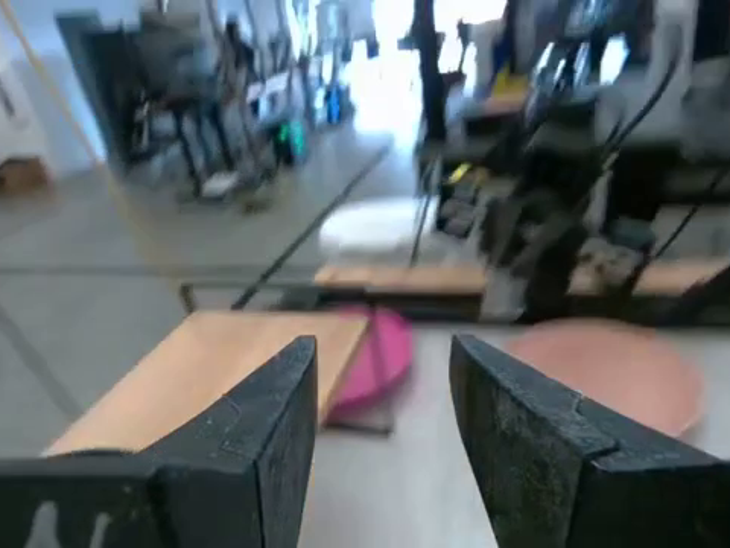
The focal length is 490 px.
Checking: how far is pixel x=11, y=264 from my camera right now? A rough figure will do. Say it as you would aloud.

Three hundred thirty-five centimetres.

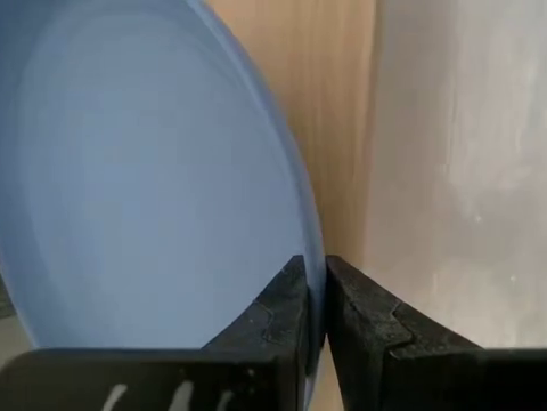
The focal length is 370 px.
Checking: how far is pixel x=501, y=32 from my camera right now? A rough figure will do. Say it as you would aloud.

Twenty-four centimetres.

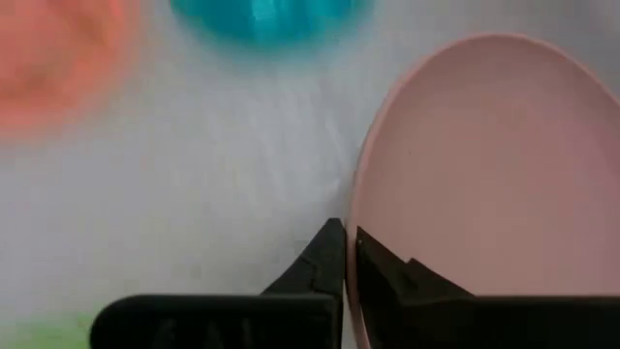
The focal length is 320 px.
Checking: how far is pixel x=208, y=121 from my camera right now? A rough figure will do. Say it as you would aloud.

Twenty centimetres.

